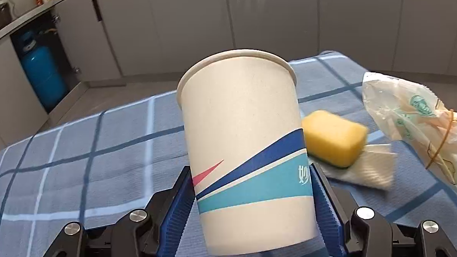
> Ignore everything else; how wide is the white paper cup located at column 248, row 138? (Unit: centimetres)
5.3 cm
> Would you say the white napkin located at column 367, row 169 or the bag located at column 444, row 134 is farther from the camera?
The white napkin
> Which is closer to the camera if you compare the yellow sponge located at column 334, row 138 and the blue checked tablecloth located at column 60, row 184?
The yellow sponge
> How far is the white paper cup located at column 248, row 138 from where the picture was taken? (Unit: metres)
0.094 m
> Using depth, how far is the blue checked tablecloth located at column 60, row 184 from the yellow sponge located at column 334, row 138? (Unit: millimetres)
375 mm
